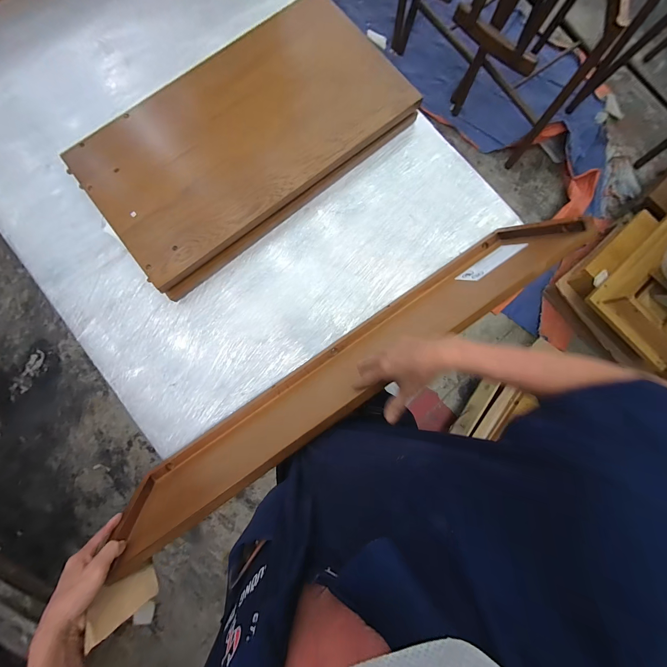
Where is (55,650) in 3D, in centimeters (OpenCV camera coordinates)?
(-33.2, 37.8, 34.0)

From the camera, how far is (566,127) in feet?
4.61

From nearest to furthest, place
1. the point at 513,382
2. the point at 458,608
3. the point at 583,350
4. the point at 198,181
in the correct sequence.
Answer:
the point at 458,608 < the point at 513,382 < the point at 198,181 < the point at 583,350

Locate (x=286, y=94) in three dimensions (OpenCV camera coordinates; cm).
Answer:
(-11.7, -59.9, 71.2)

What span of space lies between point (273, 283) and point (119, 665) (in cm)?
194.0

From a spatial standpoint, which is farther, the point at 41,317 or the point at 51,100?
the point at 41,317

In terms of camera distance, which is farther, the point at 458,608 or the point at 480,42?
the point at 480,42

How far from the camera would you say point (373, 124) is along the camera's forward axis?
65.1 centimetres

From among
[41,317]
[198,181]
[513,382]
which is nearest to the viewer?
[513,382]

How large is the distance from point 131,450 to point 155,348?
1165mm

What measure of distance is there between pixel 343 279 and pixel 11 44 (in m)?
1.08

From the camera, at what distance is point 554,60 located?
4.850ft

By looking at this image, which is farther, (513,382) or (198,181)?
(198,181)

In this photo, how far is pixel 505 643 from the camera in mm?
136

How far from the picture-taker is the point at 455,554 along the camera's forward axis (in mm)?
168

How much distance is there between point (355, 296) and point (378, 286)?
0.06 m

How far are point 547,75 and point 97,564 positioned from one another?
2480mm

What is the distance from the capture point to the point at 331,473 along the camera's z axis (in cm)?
30.3

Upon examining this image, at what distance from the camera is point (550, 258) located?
0.47m

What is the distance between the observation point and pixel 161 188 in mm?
641

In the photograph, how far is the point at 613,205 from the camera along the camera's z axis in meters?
1.52

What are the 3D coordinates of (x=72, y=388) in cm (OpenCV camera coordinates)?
(-137.7, 29.1, 150.2)

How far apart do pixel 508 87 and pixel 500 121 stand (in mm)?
138
